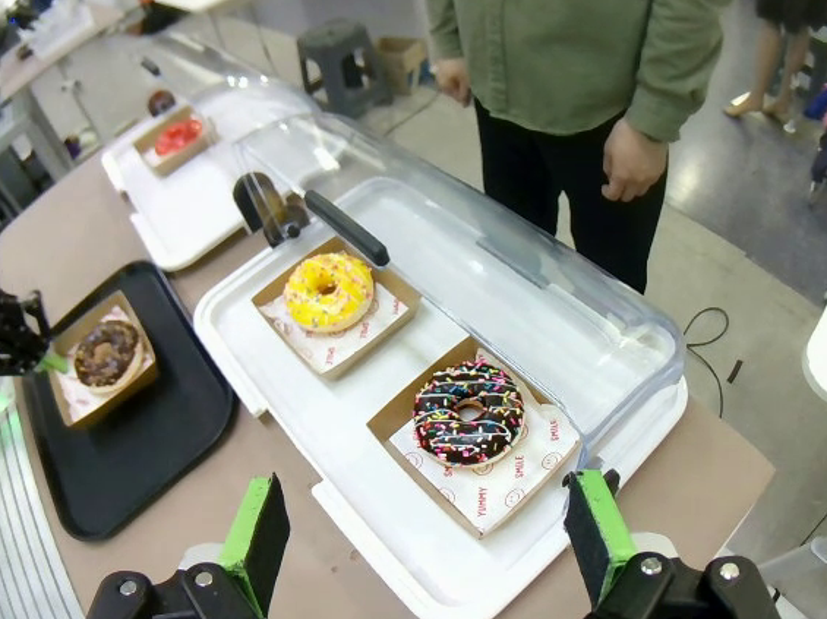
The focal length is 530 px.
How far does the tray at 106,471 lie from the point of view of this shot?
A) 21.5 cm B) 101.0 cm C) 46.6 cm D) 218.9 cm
C
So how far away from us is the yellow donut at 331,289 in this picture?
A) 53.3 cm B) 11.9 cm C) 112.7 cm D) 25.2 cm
A
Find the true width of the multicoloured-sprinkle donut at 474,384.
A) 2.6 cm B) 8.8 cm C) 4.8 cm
B
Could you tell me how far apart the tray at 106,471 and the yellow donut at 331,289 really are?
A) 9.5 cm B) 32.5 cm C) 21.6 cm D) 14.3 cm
B
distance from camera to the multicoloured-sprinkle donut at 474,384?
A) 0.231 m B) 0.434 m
B
